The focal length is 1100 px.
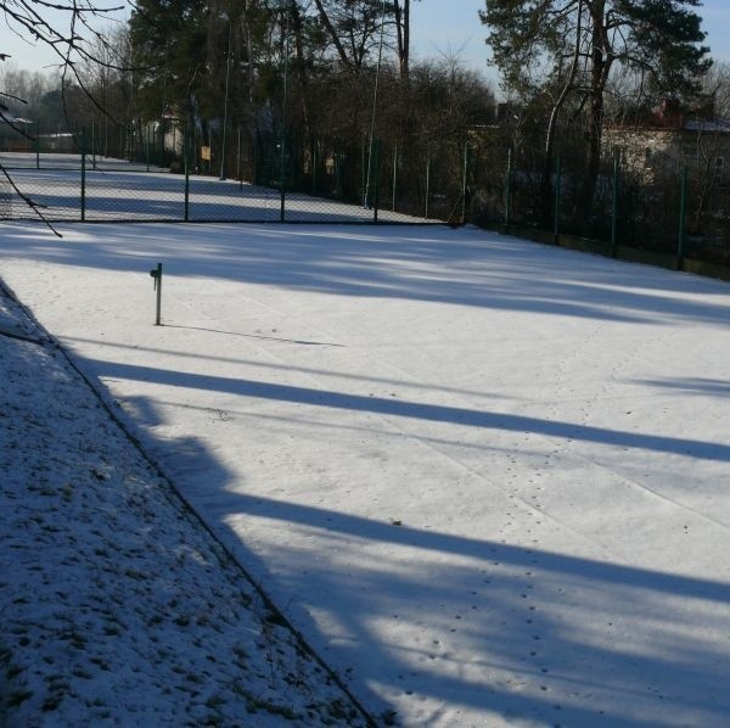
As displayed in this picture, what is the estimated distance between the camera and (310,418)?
8719mm

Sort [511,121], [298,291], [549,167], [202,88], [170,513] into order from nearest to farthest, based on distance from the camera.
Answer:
[170,513]
[298,291]
[549,167]
[511,121]
[202,88]

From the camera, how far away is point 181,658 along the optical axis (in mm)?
4199

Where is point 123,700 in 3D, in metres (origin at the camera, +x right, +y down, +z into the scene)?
(-0.80, 1.12, 3.68)

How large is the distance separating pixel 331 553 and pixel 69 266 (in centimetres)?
1251

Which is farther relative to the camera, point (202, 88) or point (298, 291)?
point (202, 88)

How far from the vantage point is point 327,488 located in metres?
7.02

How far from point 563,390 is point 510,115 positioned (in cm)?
2473

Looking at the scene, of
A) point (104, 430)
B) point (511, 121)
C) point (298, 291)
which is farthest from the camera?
point (511, 121)

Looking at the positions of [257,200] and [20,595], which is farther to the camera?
[257,200]

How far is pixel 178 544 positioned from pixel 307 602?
2.69 ft

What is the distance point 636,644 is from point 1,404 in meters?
4.77

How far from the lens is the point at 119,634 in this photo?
4.22m

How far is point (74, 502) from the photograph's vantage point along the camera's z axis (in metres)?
5.89

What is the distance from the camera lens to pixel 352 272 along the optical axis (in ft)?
58.3

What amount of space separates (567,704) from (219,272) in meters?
13.5

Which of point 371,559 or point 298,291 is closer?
point 371,559

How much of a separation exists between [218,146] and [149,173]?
372cm

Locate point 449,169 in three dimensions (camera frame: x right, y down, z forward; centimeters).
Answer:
(219, -502, 2859)

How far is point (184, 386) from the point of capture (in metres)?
9.69

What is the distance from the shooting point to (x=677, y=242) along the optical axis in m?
21.3

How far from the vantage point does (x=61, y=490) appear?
604 centimetres

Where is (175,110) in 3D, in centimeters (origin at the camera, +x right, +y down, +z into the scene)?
(-1048, -1405, 6116)
